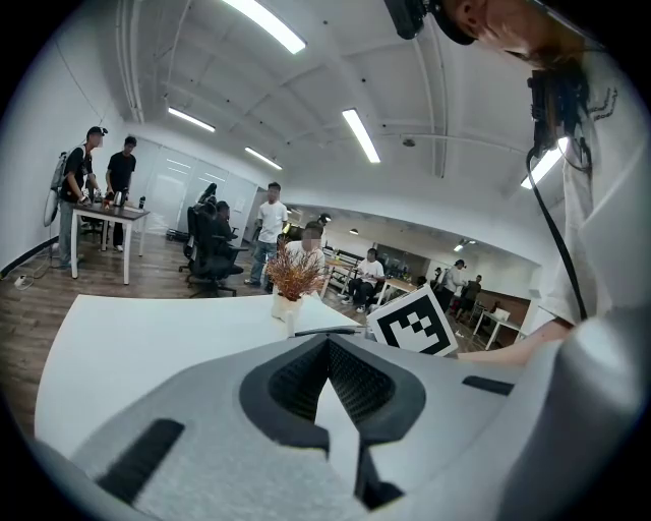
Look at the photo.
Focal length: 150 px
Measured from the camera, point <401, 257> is 5.040 metres away.
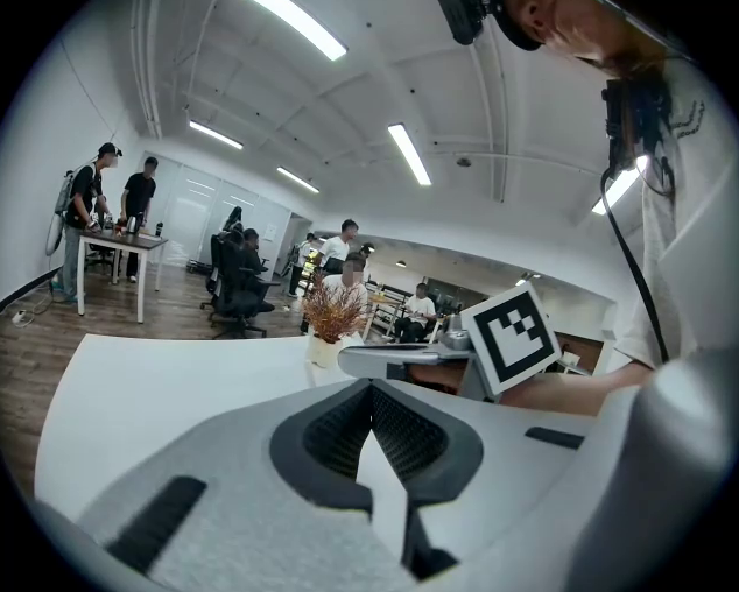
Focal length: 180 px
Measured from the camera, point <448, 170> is 2.856 metres away.
